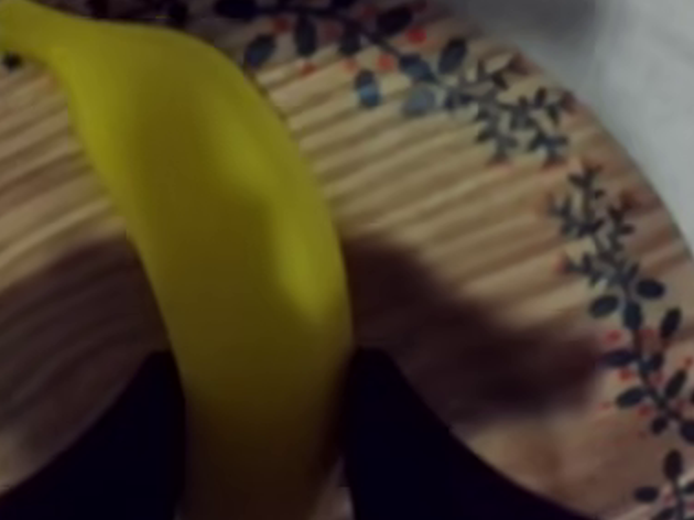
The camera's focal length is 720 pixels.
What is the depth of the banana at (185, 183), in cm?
12.9
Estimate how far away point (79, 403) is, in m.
0.149
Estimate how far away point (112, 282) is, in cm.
14.5
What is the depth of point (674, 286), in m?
0.145
